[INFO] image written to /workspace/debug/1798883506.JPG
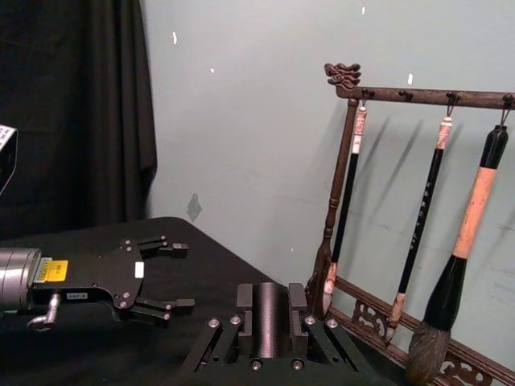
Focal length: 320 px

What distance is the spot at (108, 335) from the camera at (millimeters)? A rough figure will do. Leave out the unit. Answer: 421
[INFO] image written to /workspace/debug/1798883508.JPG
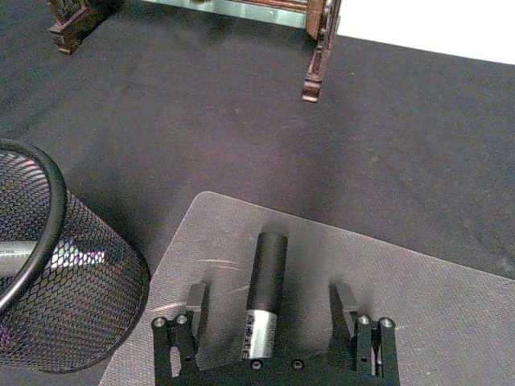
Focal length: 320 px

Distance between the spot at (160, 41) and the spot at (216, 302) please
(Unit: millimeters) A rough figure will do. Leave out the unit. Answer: 273
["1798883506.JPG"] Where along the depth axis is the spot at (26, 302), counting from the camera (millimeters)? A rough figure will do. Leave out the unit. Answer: 283
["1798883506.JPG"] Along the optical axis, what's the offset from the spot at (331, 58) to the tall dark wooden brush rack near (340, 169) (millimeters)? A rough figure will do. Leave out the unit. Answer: -75
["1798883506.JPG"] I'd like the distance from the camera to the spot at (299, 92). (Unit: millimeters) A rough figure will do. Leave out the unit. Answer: 509
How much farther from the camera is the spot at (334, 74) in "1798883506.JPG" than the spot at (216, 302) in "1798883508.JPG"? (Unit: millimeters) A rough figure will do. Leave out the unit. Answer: 191
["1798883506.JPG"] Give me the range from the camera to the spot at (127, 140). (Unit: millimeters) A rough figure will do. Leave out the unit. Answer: 947
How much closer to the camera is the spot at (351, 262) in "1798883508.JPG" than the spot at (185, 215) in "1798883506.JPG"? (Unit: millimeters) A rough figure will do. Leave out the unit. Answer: 665
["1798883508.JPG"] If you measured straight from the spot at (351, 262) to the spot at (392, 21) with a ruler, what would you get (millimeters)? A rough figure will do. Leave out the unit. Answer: 235
